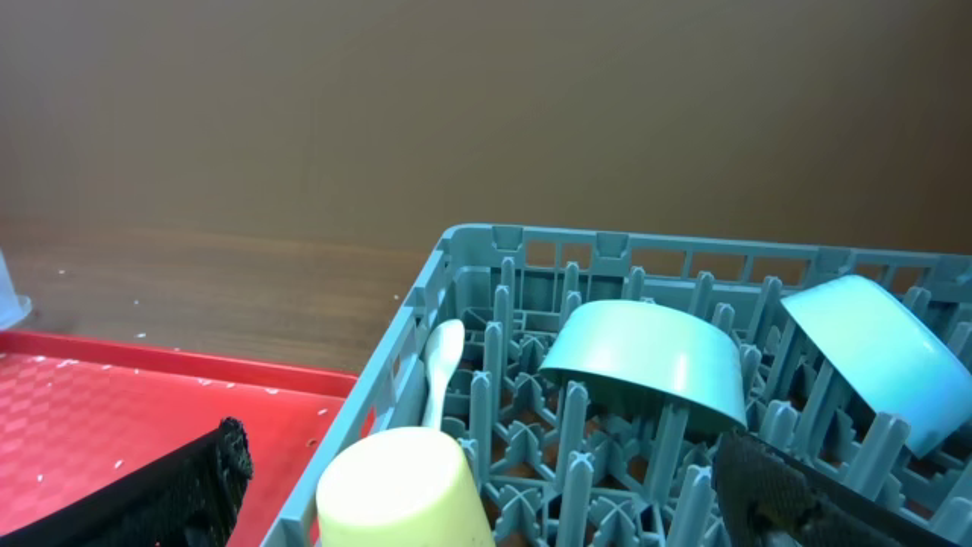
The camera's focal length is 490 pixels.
quick check: the flat red tray at pixel [137, 395] left or right of the tool tip
Left
What's the spacing between the jaw tips and the grey rack at pixel [456, 251]?
About 34.9 centimeters
What's the sideways correction so the jaws line up with the mint bowl at pixel [644, 357]?
8.1 centimeters to the right
What forward distance along the gripper's pointing direction separates the fingertips from the mint bowl at pixel [644, 357]?
About 13.6 centimeters
How much approach distance remains between the fingertips and the flat red tray at pixel [137, 395]?
About 23.3 centimeters
